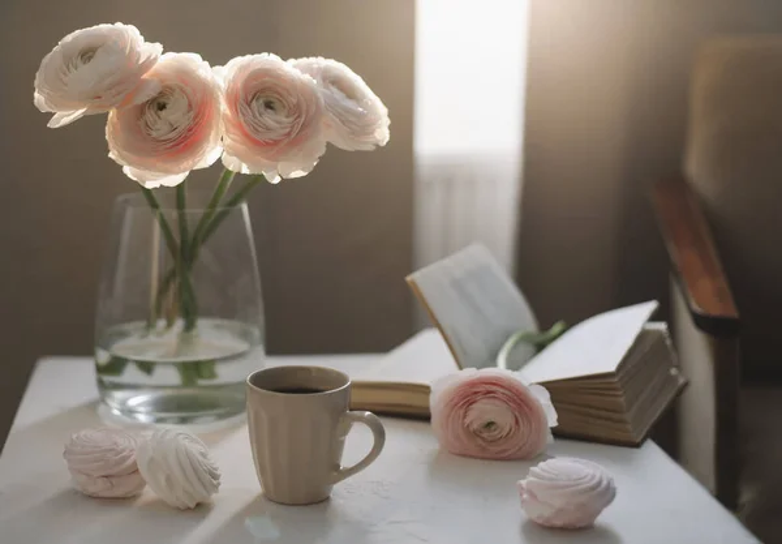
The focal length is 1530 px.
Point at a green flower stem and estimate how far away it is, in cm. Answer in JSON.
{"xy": [192, 258], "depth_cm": 122.3}
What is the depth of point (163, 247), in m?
1.217
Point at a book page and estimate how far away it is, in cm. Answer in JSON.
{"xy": [591, 346], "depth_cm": 129.7}
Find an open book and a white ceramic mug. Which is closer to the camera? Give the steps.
Open book: pixel (571, 369), depth ≈ 124.1 cm
White ceramic mug: pixel (304, 431), depth ≈ 107.4 cm
Comparison: 107.4 < 124.1
Answer: white ceramic mug
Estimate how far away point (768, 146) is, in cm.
168.5
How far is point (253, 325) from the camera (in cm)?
125.6
